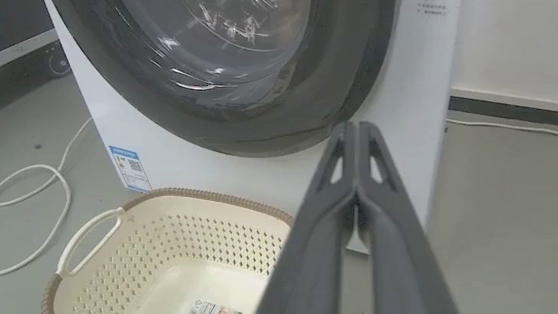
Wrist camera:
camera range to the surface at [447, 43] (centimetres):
36.1
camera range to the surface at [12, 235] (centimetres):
84.2
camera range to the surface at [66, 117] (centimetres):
119.7
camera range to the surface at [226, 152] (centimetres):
56.2
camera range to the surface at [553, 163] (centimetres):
77.7
